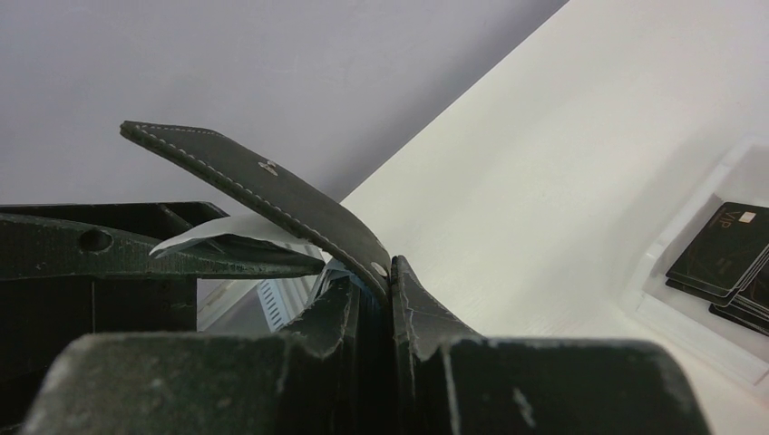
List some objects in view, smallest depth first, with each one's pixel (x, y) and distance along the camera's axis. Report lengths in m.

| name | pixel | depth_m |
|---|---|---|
| white plastic tray | [741, 353] | 0.297 |
| black VIP card | [735, 315] | 0.337 |
| black VIP card | [731, 248] | 0.350 |

